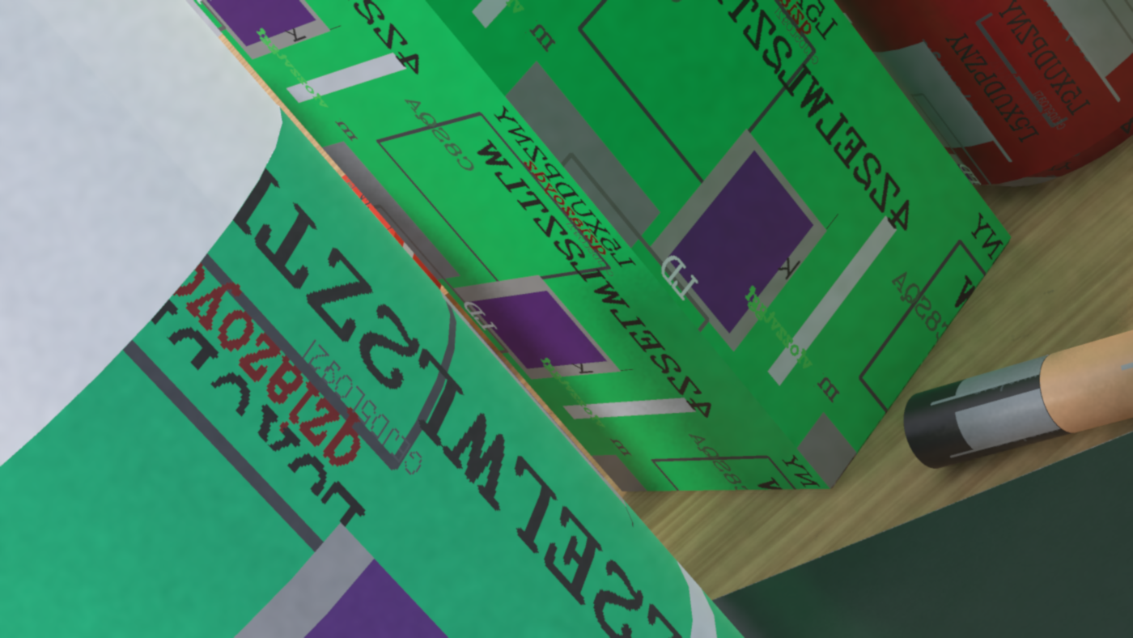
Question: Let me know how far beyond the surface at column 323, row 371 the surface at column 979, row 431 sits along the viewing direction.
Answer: 17.0cm

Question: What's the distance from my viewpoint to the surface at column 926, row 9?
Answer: 47.0cm

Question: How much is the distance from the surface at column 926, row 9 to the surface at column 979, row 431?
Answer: 9.7cm

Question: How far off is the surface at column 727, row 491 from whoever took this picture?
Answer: 48.2cm

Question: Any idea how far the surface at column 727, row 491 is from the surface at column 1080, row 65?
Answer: 11.1cm

